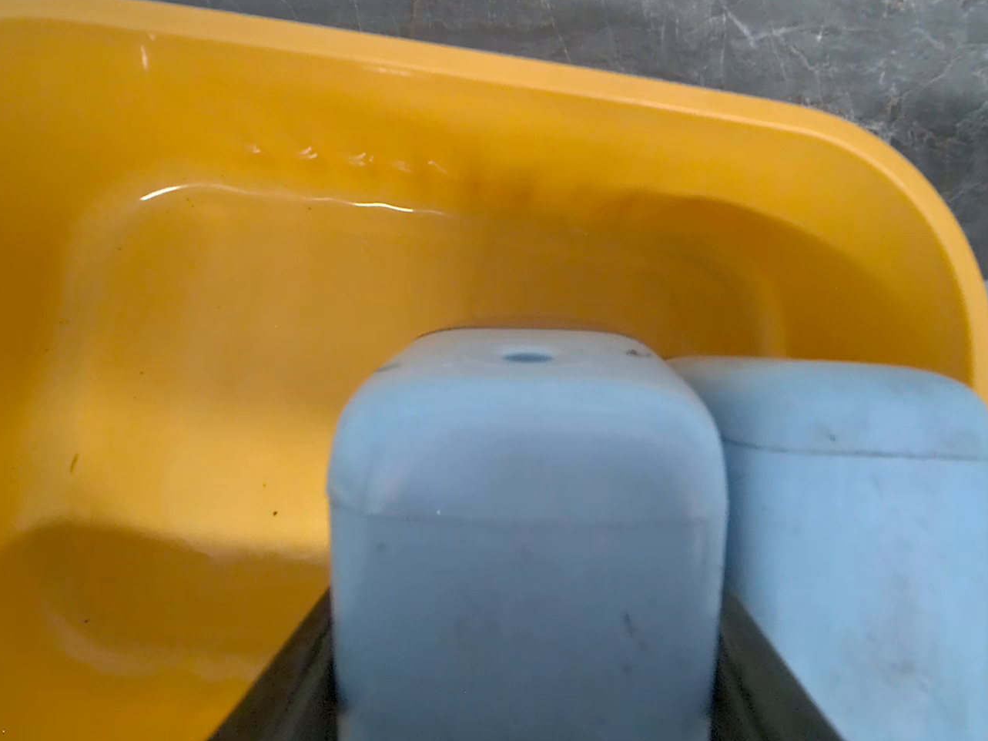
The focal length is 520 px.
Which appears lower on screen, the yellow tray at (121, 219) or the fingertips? the fingertips
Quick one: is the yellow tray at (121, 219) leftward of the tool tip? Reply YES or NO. YES
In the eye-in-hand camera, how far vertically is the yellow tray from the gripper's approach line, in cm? 4.3 cm up
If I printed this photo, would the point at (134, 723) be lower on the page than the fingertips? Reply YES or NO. YES
